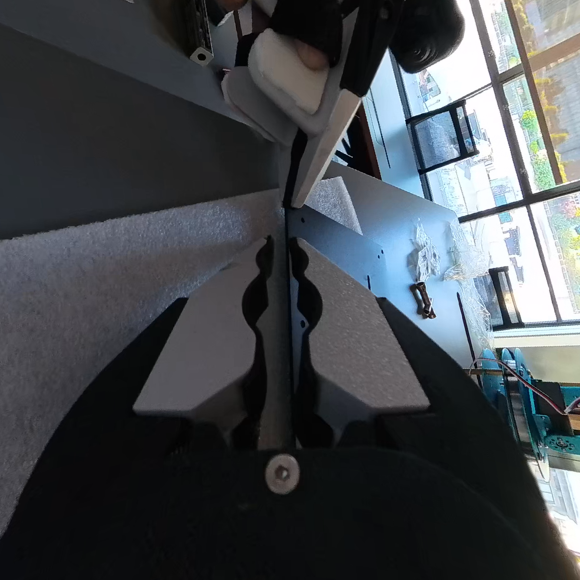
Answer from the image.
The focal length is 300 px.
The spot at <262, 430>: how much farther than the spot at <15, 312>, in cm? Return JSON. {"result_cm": 5.7}
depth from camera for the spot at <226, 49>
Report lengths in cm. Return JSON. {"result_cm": 68.6}
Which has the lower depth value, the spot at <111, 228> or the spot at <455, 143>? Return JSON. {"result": "spot at <111, 228>"}
